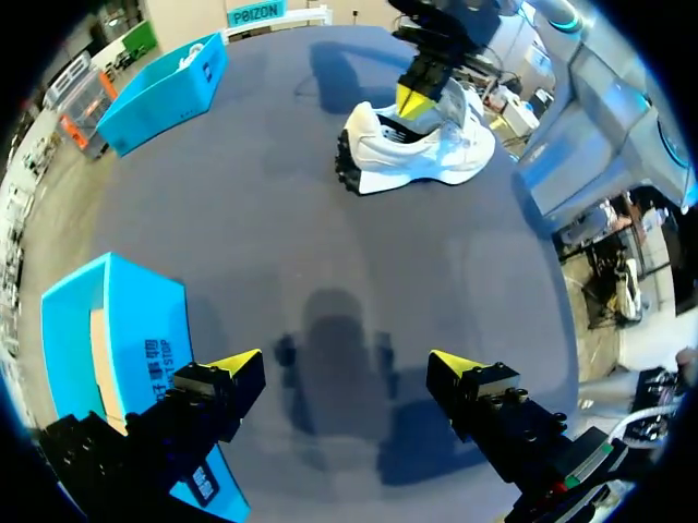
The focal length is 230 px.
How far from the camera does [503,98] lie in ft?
4.69

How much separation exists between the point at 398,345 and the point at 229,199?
0.31m

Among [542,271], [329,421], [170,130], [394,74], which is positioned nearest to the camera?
[329,421]

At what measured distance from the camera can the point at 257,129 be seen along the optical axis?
34.9 cm

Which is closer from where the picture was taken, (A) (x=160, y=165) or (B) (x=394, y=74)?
(A) (x=160, y=165)

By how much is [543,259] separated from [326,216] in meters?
0.39

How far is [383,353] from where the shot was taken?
0.26 metres

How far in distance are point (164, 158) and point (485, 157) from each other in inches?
24.23

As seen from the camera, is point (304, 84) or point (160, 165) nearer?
point (160, 165)

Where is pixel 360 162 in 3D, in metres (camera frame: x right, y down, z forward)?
(0.017, -0.130, 0.268)

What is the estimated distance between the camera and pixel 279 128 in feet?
1.15

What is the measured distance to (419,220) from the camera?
30.9cm

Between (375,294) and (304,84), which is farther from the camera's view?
(304,84)

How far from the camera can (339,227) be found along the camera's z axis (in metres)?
0.30

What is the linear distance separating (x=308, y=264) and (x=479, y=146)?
321mm

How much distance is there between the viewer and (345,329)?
264mm

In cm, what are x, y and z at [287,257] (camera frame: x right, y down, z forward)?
(-7.5, -1.1, 28.4)

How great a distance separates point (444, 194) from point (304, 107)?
12.33 inches

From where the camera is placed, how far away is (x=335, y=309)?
0.27 metres

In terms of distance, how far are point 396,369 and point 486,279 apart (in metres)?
0.18

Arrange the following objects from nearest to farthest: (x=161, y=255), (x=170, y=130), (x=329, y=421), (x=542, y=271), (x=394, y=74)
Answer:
(x=329, y=421) → (x=161, y=255) → (x=542, y=271) → (x=170, y=130) → (x=394, y=74)

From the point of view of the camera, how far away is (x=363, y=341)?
261mm

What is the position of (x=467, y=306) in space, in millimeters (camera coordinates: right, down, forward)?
(162, 54, 279)
